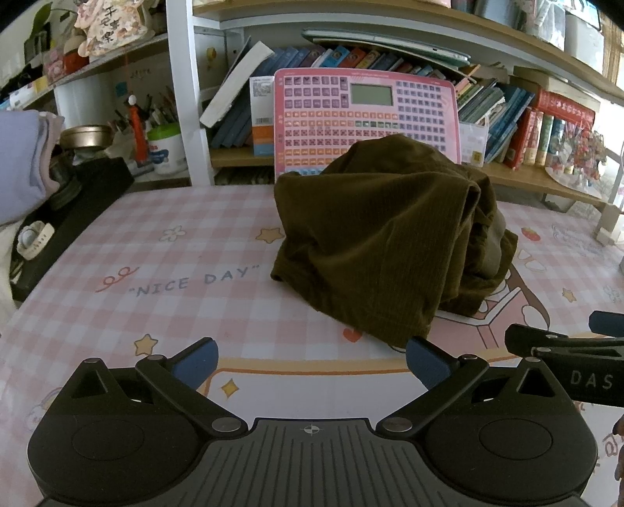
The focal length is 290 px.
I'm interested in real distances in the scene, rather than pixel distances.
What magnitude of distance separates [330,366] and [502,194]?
50.6cm

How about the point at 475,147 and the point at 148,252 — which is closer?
the point at 148,252

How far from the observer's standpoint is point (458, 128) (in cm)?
43.2

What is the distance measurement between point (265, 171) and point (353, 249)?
0.369 m

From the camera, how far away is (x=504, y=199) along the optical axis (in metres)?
0.479

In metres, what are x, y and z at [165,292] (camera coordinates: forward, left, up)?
(0.277, 0.157, -0.026)

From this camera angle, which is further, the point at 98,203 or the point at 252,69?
the point at 98,203

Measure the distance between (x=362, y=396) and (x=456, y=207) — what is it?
0.146 m

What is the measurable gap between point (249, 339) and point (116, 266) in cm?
22.1

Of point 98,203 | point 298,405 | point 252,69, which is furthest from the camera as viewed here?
point 98,203

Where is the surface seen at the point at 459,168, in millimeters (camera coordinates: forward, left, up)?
(258, -150, 102)

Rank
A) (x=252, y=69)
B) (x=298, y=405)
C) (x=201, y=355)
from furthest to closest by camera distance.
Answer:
(x=252, y=69) → (x=298, y=405) → (x=201, y=355)

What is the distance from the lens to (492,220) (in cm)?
27.6

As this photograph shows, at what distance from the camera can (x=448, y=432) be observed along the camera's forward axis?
5.2 cm

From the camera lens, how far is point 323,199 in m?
0.250

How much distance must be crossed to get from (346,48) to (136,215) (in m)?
0.458

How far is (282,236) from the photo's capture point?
0.350 meters

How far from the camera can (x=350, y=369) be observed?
0.212 meters

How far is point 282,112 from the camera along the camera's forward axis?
0.400 meters

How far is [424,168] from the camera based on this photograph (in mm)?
242

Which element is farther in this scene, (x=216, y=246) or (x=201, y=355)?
(x=216, y=246)

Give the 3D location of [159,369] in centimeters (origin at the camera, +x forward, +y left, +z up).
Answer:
(8.1, 5.1, -3.4)

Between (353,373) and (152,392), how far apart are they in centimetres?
16.5
